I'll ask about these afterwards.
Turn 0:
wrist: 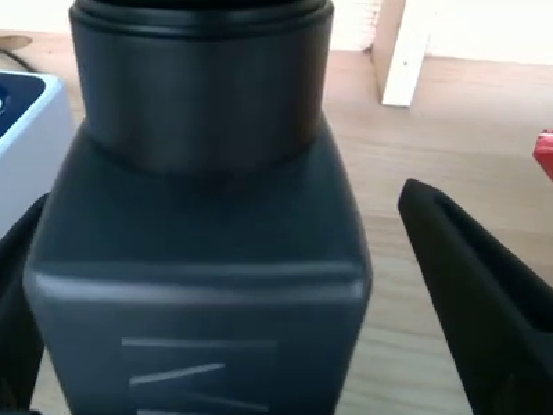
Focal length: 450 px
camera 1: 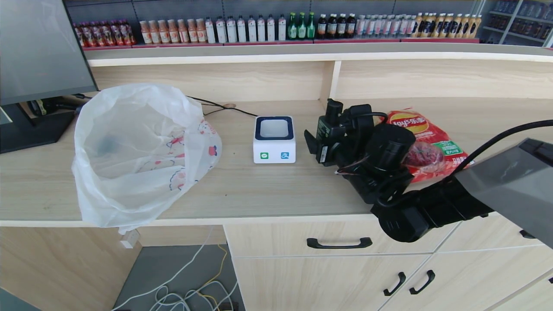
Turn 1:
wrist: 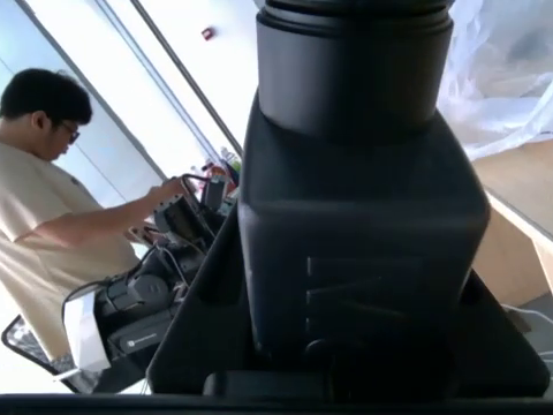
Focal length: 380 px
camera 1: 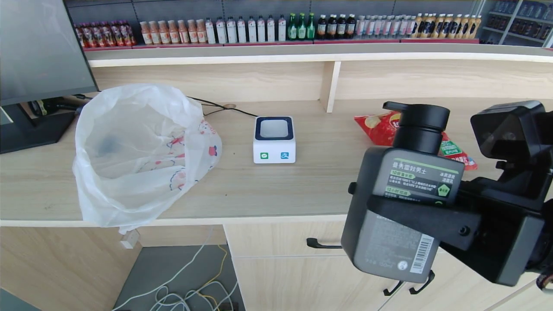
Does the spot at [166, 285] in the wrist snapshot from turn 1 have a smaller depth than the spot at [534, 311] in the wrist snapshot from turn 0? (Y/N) N
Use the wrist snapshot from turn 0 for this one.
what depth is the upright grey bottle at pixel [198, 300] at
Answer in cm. 4.8 centimetres
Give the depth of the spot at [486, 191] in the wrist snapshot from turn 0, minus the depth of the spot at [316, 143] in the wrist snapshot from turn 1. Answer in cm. 16.9 centimetres
